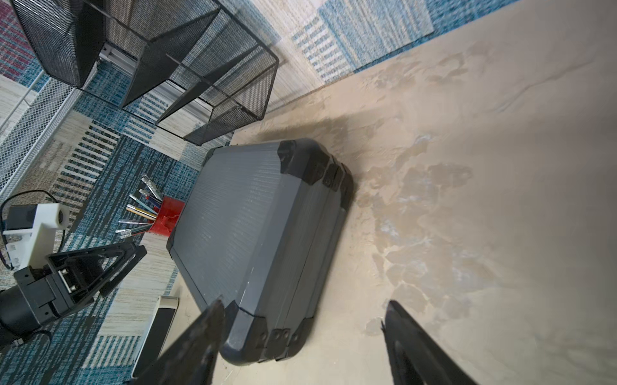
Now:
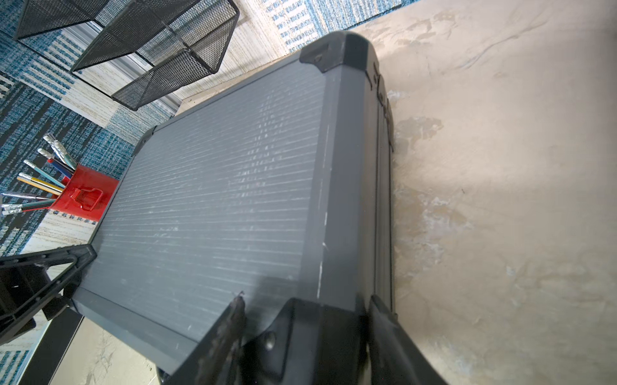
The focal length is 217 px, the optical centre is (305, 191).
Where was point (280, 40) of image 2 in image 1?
[316, 75]
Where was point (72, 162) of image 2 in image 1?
[160, 195]
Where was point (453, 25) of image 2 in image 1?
[488, 60]
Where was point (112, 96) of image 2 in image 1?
[183, 138]
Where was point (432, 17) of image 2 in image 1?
[465, 51]
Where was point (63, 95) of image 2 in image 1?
[150, 139]
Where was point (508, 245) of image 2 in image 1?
[534, 309]
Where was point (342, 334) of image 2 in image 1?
moved
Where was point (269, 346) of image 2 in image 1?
moved
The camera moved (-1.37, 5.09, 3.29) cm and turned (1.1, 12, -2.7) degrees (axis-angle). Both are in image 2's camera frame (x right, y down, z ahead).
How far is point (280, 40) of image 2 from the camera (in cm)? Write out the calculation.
In image 1: (316, 75)
Lens distortion: small, but non-square pixels can throw off triangulation
Depth ≈ 39.7 cm
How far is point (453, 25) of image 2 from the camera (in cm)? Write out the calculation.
In image 1: (488, 60)
Lens distortion: small, but non-square pixels can throw off triangulation
Depth ≈ 23.0 cm
